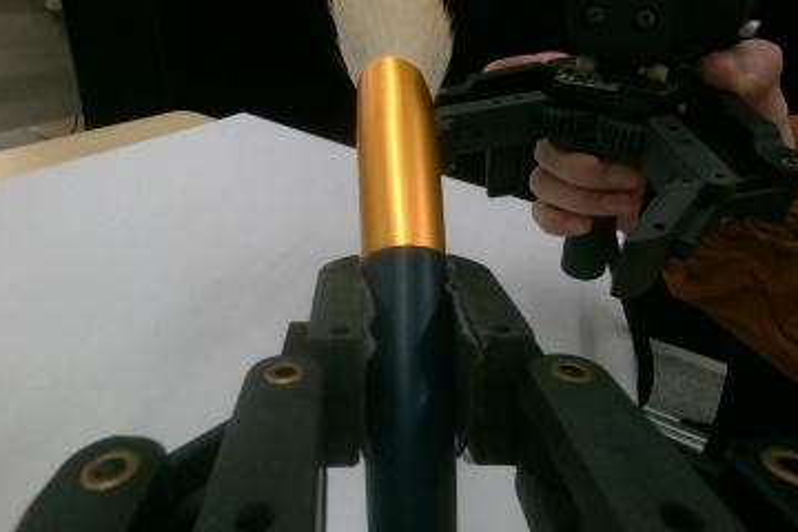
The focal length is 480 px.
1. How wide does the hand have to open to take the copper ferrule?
1.5 cm.
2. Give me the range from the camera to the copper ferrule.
8.9 cm.
